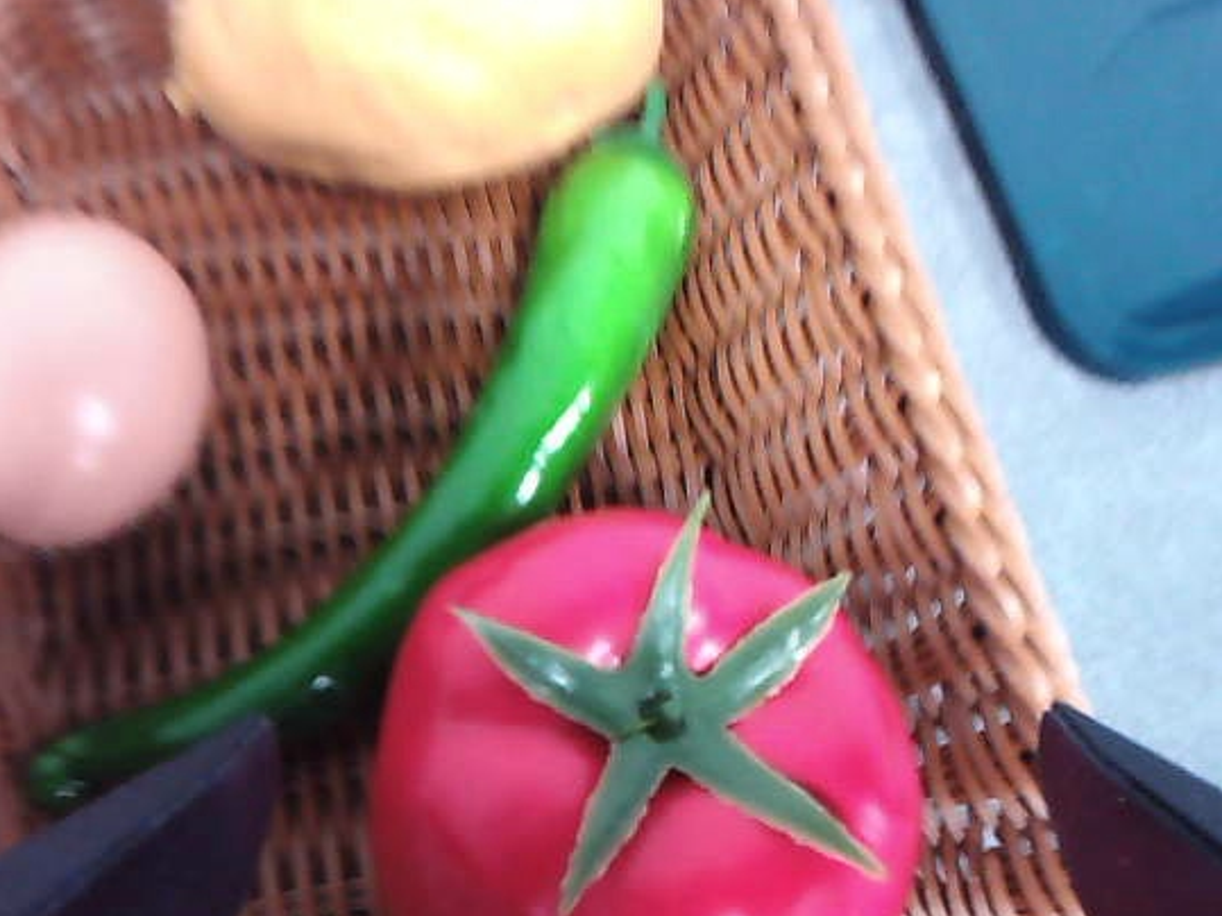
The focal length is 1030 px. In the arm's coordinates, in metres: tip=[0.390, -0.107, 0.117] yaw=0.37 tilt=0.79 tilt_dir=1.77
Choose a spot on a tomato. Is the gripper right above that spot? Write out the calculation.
Tomato: at (649, 774)
Where the gripper would land: (659, 751)
Offset right in the picture: about -0.002 m
Offset up in the picture: about -0.002 m
Picture right, in the arm's axes = (cos(yaw), sin(yaw)) = (cos(0.37), sin(0.37)) = (0.932, 0.362)
Picture up, in the arm's axes = (-sin(yaw), cos(yaw)) = (-0.362, 0.932)
Move = offset right * picture right + offset up * picture up = -0.002 * (0.932, 0.362) + (-0.002) * (-0.362, 0.932) = (-0.001, -0.003) m
New position = tip + move = (0.390, -0.107) + (-0.001, -0.003) = (0.389, -0.110) m
Length of the move = sqrt((-0.001)^2 + (-0.003)^2) = 0.003 m
Lined up (within 0.02 m)? 0.003 < 0.02, so yes
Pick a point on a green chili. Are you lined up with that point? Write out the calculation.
Green chili: at (533, 397)
Where the gripper would land: (659, 751)
Offset right in the picture: about -0.017 m
Offset up in the picture: about 0.069 m
Picture right, in the arm's axes = (cos(yaw), sin(yaw)) = (cos(0.37), sin(0.37)) = (0.932, 0.362)
Picture up, in the arm's axes = (-sin(yaw), cos(yaw)) = (-0.362, 0.932)
Move = offset right * picture right + offset up * picture up = -0.017 * (0.932, 0.362) + 0.069 * (-0.362, 0.932) = (-0.041, 0.058) m
New position = tip + move = (0.390, -0.107) + (-0.041, 0.058) = (0.349, -0.049) m
Length of the move = sqrt((-0.041)^2 + 0.058^2) = 0.071 m
Lined up (within 0.02 m)? 0.071 >= 0.02, so no
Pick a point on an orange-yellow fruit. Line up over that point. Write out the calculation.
Orange-yellow fruit: at (413, 48)
Where the gripper would land: (659, 751)
Offset right in the picture: about -0.042 m
Offset up in the picture: about 0.122 m
Picture right, in the arm's axes = (cos(yaw), sin(yaw)) = (cos(0.37), sin(0.37)) = (0.932, 0.362)
Picture up, in the arm's axes = (-sin(yaw), cos(yaw)) = (-0.362, 0.932)
Move = offset right * picture right + offset up * picture up = -0.042 * (0.932, 0.362) + 0.122 * (-0.362, 0.932) = (-0.083, 0.099) m
New position = tip + move = (0.390, -0.107) + (-0.083, 0.099) = (0.307, -0.008) m
Length of the move = sqrt((-0.083)^2 + 0.099^2) = 0.129 m
Lined up before moving (within 0.02 m)? 0.129 >= 0.02, so no
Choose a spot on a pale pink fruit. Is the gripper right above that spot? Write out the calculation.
Pale pink fruit: at (60, 379)
Where the gripper would land: (659, 751)
Offset right in the picture: about -0.092 m
Offset up in the picture: about 0.061 m
Picture right, in the arm's axes = (cos(yaw), sin(yaw)) = (cos(0.37), sin(0.37)) = (0.932, 0.362)
Picture up, in the arm's axes = (-sin(yaw), cos(yaw)) = (-0.362, 0.932)
Move = offset right * picture right + offset up * picture up = -0.092 * (0.932, 0.362) + 0.061 * (-0.362, 0.932) = (-0.108, 0.024) m
New position = tip + move = (0.390, -0.107) + (-0.108, 0.024) = (0.282, -0.083) m
Length of the move = sqrt((-0.108)^2 + 0.024^2) = 0.111 m
Lined up (within 0.02 m)? 0.111 >= 0.02, so no
